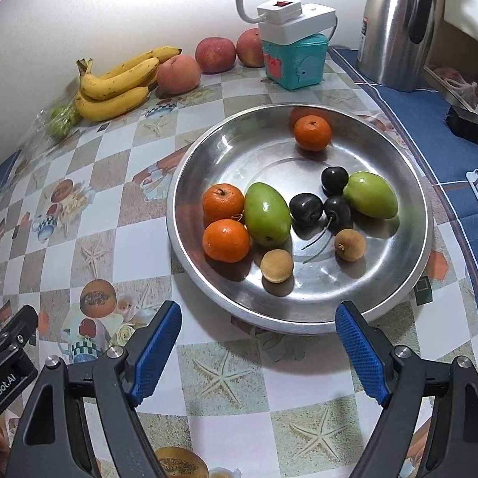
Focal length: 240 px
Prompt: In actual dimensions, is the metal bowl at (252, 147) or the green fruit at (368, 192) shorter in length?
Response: green fruit

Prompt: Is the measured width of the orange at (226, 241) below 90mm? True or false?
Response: True.

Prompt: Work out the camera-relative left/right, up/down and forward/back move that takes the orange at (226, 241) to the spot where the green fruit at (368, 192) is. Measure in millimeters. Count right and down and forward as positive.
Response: 116, -41, 6

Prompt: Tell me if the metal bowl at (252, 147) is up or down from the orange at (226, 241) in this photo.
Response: up

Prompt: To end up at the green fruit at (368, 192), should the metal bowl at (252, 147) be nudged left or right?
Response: right

